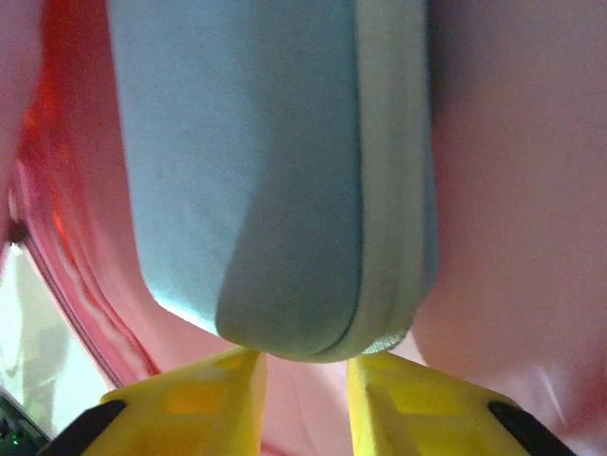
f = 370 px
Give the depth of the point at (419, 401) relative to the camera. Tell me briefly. Roughly 2.9 in from the viewpoint.
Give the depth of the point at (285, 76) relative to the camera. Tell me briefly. Roughly 2.8 in from the viewpoint.
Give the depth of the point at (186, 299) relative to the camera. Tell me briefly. Roughly 3.8 in from the viewpoint.
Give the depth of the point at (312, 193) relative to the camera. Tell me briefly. Roughly 2.8 in from the viewpoint.
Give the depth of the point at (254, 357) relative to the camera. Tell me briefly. Roughly 3.3 in from the viewpoint.
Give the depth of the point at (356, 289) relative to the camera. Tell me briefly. Roughly 2.8 in from the viewpoint.
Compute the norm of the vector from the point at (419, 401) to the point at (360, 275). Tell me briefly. About 1.1 in, straight-line.
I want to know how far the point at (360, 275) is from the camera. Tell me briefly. 2.8 in.
